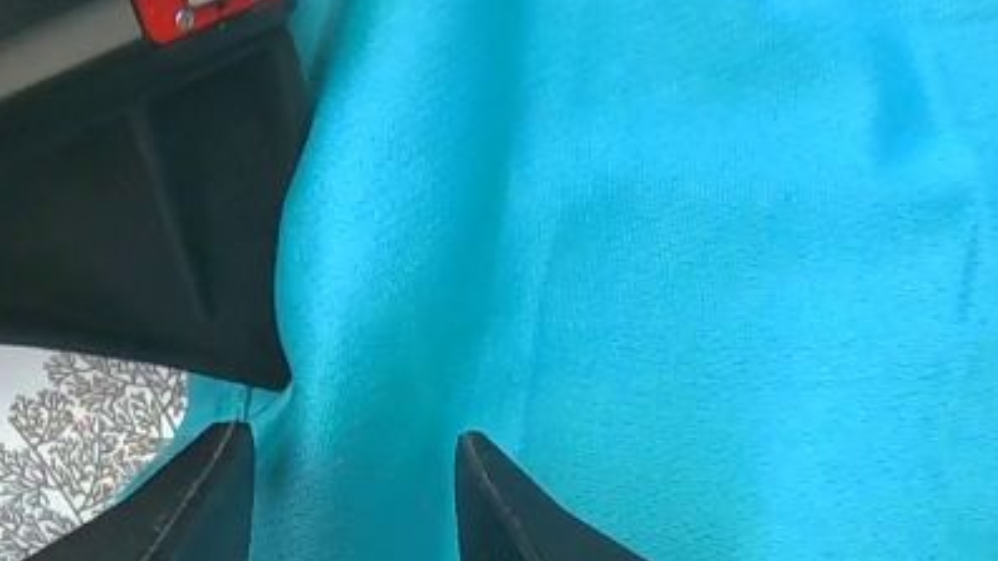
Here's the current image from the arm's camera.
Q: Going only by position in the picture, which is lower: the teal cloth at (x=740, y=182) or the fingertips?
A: the fingertips
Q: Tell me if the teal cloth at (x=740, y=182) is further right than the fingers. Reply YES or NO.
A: YES
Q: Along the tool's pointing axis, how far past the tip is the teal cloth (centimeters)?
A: 5.1 centimetres
